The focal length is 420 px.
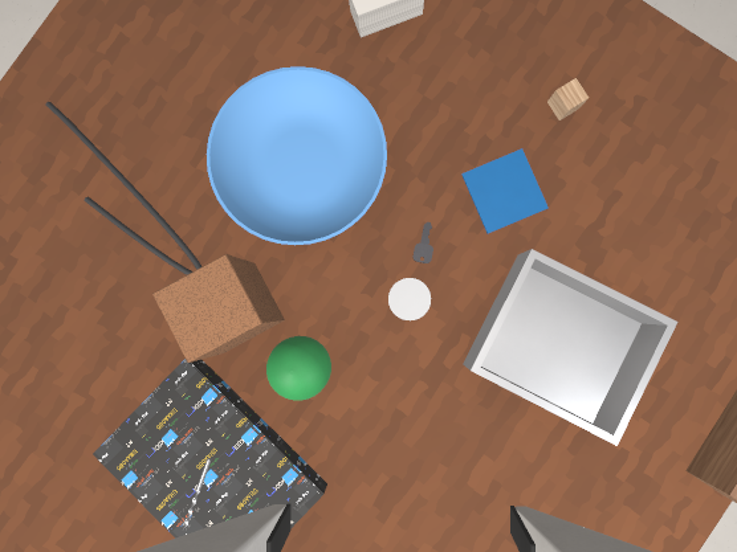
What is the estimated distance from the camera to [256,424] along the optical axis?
390mm

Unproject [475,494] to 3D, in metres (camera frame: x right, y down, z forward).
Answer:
(0.102, 0.207, 0.389)

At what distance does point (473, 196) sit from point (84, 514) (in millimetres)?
482

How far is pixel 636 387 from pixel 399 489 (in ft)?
0.758

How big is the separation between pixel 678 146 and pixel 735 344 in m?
0.198

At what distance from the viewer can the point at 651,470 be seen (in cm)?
38.1

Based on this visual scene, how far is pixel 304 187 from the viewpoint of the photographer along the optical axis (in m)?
0.418

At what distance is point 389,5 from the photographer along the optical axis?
40.0 cm

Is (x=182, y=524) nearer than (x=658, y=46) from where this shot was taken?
Yes

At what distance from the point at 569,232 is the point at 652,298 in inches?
3.98

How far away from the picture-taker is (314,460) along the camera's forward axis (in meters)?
0.401

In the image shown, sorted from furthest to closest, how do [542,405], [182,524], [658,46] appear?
[658,46] > [182,524] > [542,405]

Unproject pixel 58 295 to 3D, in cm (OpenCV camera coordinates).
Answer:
(-30.1, 2.0, 42.9)

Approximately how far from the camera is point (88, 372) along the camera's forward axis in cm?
42.2

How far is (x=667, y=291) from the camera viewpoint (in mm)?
392

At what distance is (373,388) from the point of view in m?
0.403
